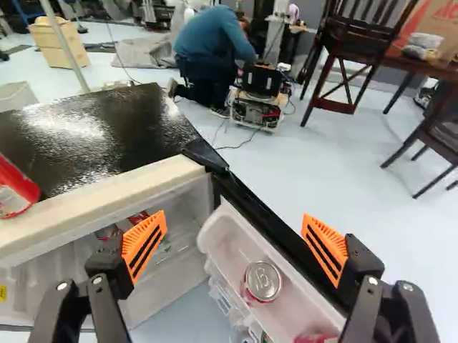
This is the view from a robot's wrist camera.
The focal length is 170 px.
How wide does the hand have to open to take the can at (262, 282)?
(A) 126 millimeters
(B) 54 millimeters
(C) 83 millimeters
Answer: B
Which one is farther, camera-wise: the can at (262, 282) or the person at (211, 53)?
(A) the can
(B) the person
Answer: B
